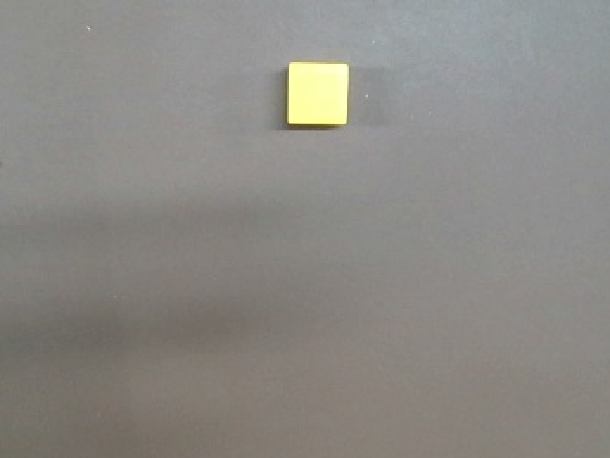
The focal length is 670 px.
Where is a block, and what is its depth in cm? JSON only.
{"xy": [320, 95], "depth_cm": 55.6}
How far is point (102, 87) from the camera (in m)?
0.604
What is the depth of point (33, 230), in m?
0.634
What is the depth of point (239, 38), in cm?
59.1
